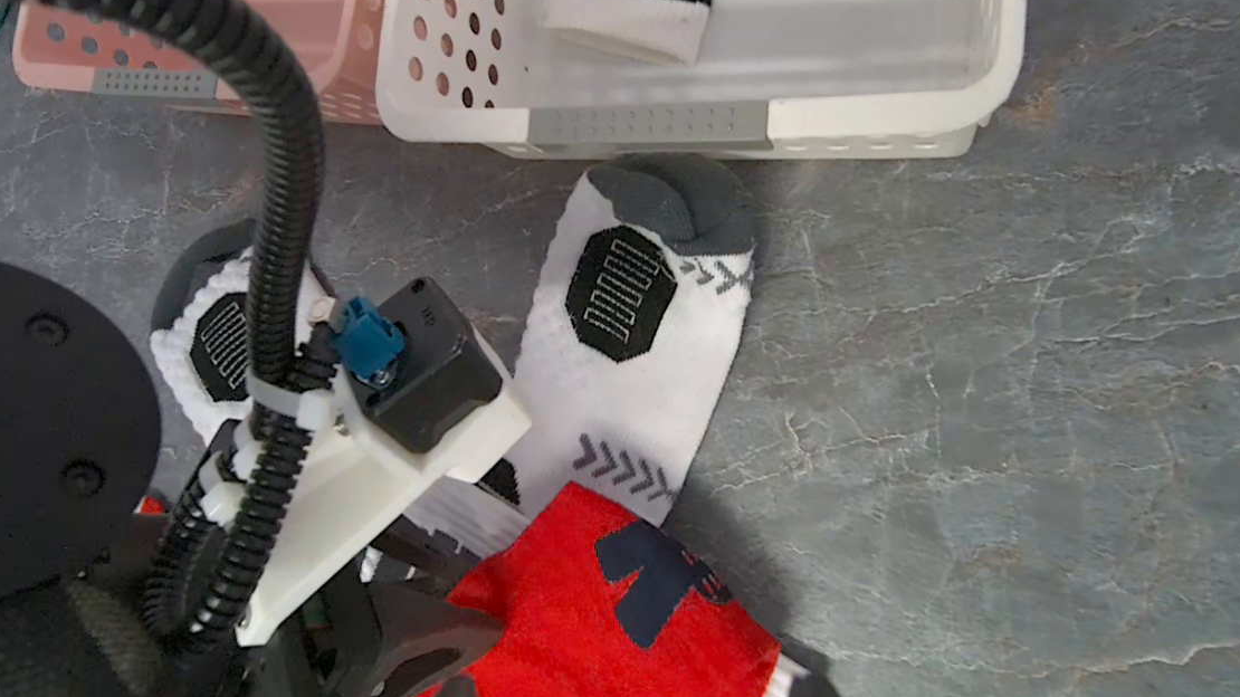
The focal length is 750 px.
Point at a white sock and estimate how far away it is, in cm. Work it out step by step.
Pixel: (639, 299)
Edges: (529, 315), (729, 366)
Size in the image = √((729 - 529)² + (366 - 315)²) = 206 px
Physical size ≈ 9.0 cm
Depth = focal length × physical size / size in the image = 750 × 9.0 / 206 = 32.8 cm
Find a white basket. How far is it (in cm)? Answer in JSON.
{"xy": [862, 48], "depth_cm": 28.7}
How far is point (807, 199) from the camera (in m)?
0.29
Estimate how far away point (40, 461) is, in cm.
11.9
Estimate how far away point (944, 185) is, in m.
0.27
